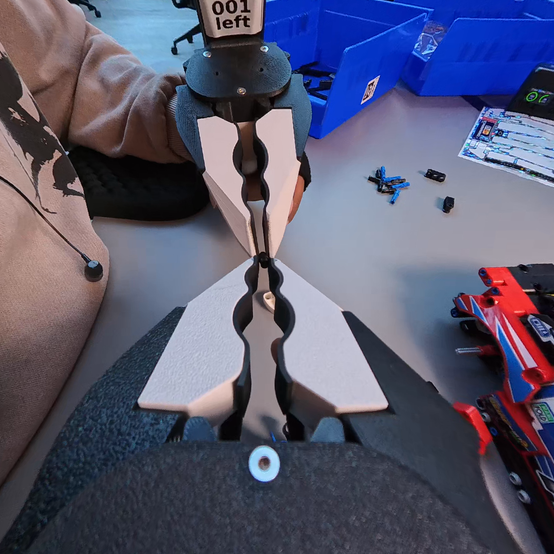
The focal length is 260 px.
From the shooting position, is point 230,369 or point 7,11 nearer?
point 230,369

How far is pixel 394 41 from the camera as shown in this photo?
37.9cm

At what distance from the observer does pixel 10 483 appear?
0.137 meters

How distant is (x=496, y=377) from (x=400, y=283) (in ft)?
0.312

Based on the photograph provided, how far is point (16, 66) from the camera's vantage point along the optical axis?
22.0 centimetres

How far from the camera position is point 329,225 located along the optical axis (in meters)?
0.279

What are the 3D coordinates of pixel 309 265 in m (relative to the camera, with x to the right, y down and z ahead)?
(0.029, -0.010, 0.245)

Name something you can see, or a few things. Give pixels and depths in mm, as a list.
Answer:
- sticker sheet (522, 147): 393 mm

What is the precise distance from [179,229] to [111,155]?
12.1cm

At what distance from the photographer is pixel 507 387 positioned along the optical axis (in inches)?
6.29

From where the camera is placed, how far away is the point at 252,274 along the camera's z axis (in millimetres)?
120

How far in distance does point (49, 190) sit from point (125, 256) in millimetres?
74

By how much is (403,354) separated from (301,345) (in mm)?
153

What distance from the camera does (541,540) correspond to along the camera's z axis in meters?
0.141

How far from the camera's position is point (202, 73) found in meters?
0.176

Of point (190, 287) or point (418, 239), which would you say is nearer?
point (190, 287)

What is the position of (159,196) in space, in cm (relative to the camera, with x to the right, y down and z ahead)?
(-12.2, -8.2, 26.0)

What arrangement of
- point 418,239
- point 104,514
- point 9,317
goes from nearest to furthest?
point 104,514
point 9,317
point 418,239
